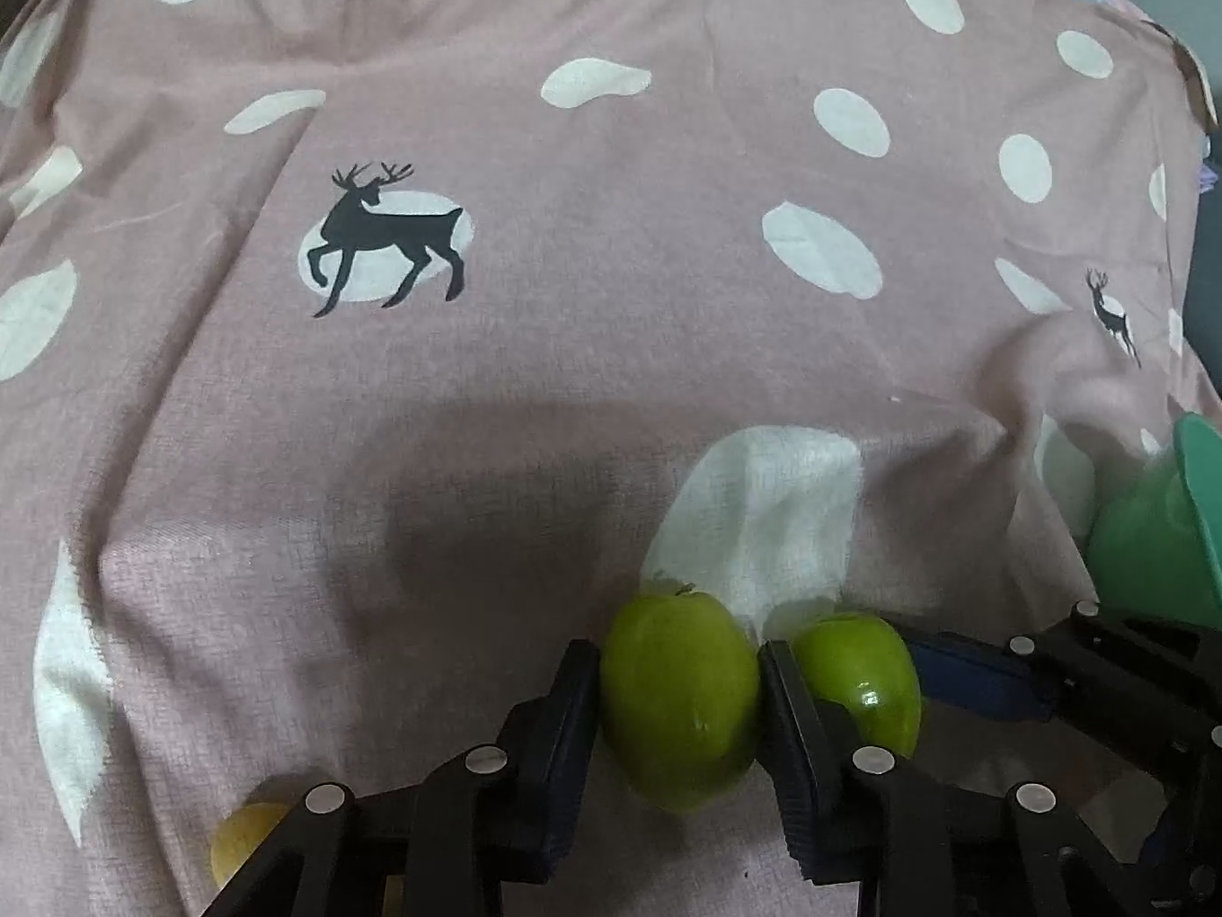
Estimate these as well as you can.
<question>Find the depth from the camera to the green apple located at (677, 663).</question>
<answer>10.0 cm.</answer>
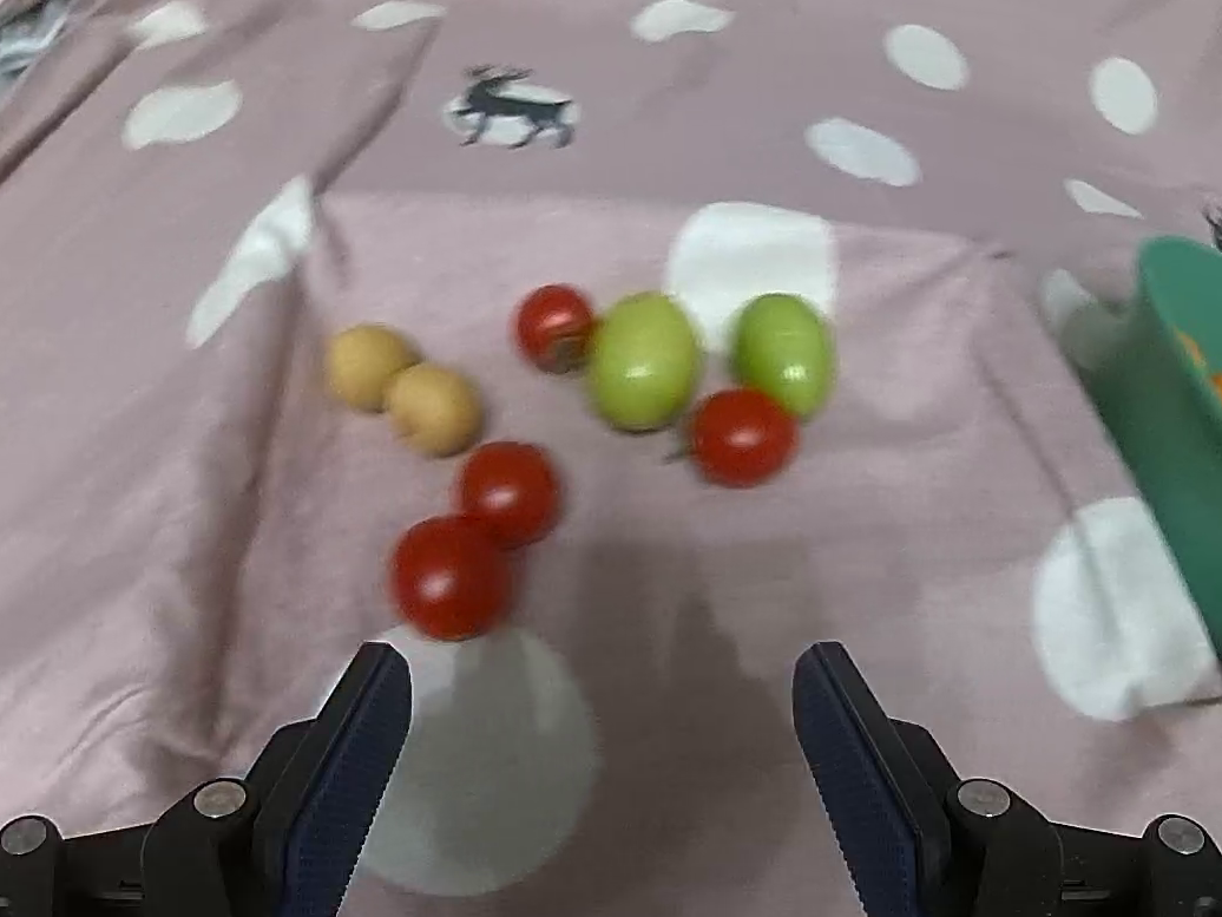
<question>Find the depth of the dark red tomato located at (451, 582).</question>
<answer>16.4 cm.</answer>
